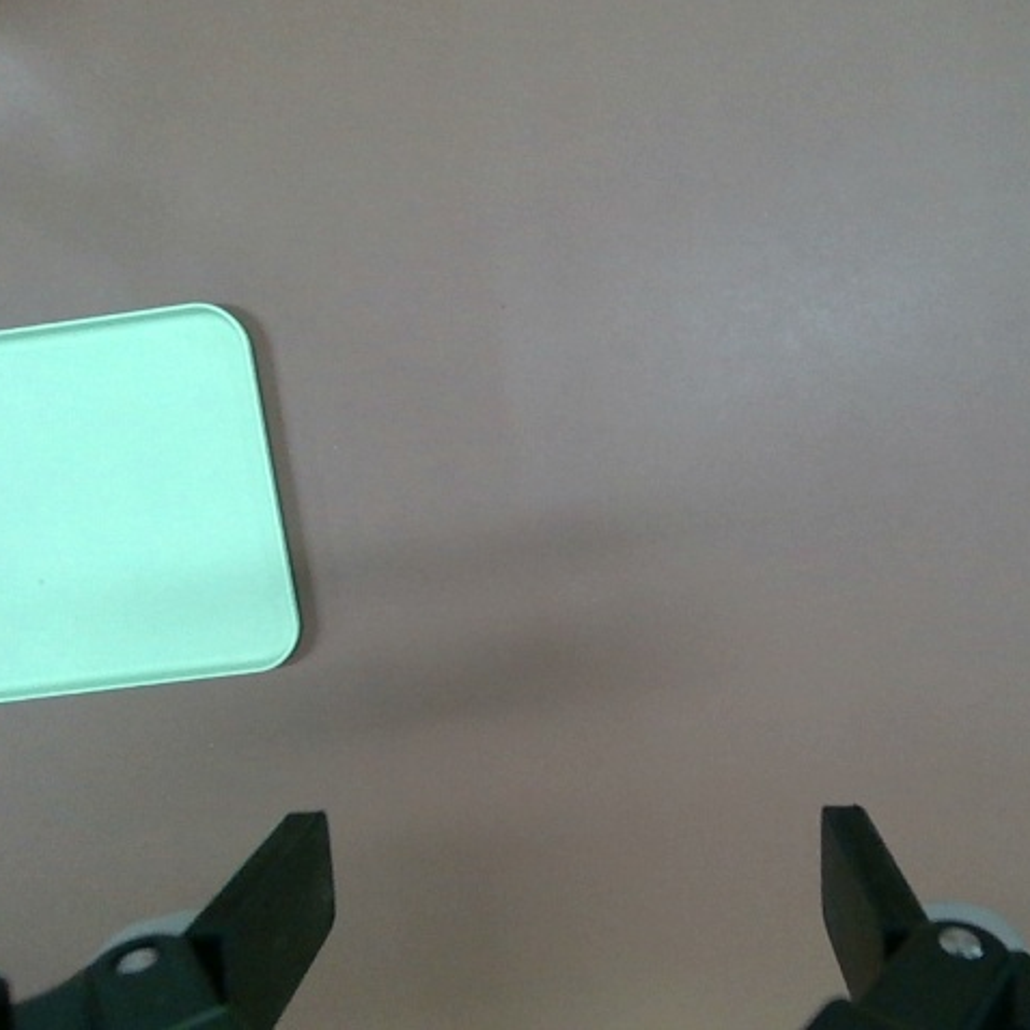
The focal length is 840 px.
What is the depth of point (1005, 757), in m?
0.599
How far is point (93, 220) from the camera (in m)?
0.577
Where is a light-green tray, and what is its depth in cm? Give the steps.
Position in the image: (113, 546)
Edges: (78, 322), (121, 686)
Span in pixels = √((121 - 78)² + (686 - 322)²) = 367 px
Physical span ≈ 26.7 cm
Distance from the camera = focal length × physical span / span in pixels = 840 × 26.7 / 367 = 61.1 cm
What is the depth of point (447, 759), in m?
0.617
